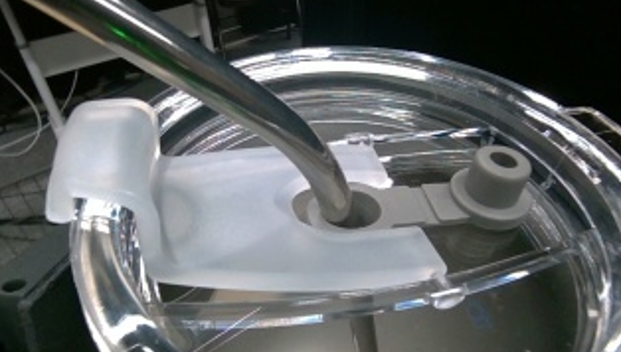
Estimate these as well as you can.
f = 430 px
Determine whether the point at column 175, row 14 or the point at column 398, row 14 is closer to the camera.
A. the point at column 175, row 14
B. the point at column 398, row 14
B
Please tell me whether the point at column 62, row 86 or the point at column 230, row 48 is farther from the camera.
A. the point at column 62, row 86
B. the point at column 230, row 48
B
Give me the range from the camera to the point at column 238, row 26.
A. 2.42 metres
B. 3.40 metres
A
